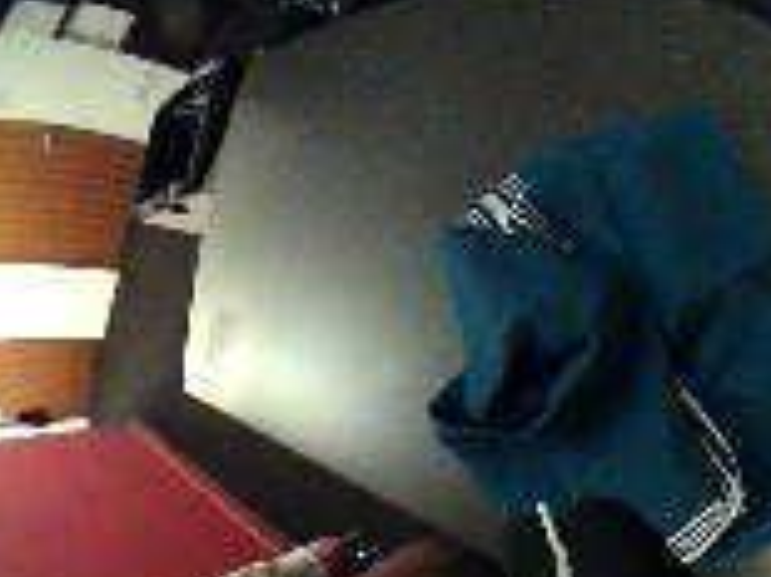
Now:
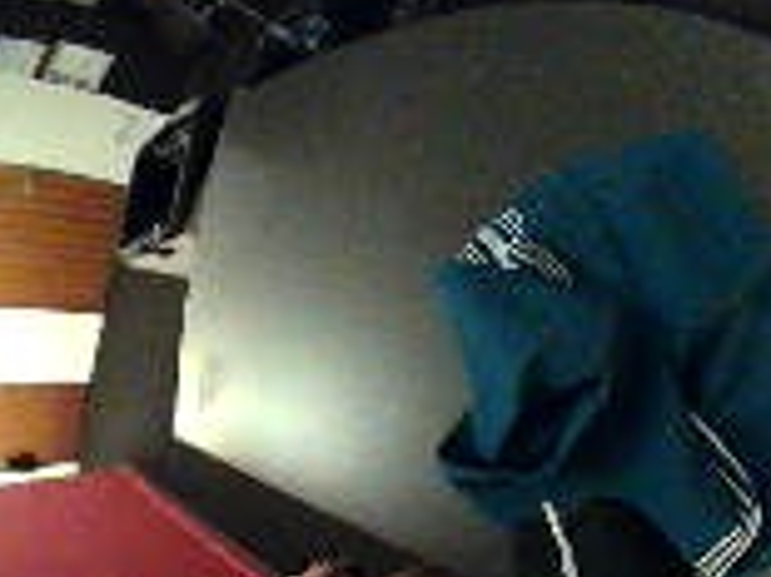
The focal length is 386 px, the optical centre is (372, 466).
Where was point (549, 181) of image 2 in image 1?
[553, 151]
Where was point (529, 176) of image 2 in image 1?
[534, 145]
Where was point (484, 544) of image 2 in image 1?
[478, 508]
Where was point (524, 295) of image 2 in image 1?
[522, 260]
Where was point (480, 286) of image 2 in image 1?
[480, 249]
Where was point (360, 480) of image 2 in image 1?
[359, 438]
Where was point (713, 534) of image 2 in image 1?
[693, 506]
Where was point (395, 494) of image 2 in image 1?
[392, 454]
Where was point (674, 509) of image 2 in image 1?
[655, 476]
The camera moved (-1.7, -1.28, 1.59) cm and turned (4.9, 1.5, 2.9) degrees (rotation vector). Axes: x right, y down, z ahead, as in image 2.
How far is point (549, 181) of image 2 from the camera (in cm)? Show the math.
Same point in image 1: (553, 151)
Lens distortion: too large to triangulate
Estimated depth ≈ 27.8 cm
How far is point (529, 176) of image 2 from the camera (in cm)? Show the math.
Same point in image 1: (534, 145)
Lens distortion: too large to triangulate
Estimated depth ≈ 30.3 cm
